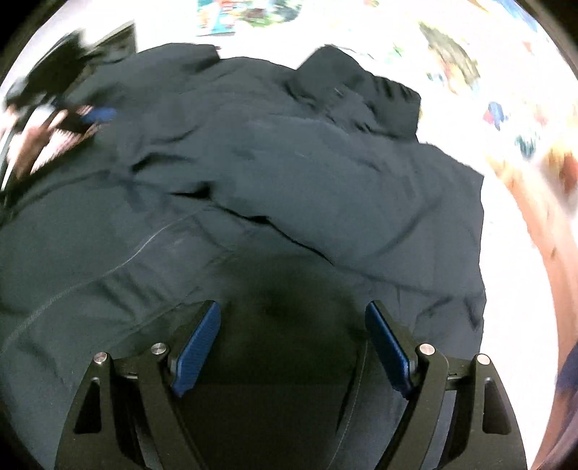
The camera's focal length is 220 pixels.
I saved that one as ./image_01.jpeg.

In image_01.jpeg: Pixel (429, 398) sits 0.045 m from the camera.
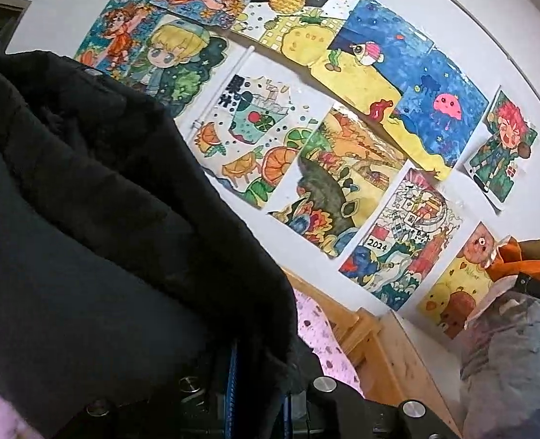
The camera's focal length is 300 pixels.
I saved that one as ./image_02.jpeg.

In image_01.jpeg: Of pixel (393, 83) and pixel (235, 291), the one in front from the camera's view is pixel (235, 291).
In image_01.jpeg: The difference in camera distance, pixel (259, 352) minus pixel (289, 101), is -0.174 m.
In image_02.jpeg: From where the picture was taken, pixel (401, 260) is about 0.816 m away.
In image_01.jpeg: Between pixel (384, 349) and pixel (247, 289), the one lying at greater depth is pixel (247, 289).
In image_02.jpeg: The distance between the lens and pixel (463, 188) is 0.759 m.
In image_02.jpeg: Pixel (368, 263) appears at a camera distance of 0.823 m.
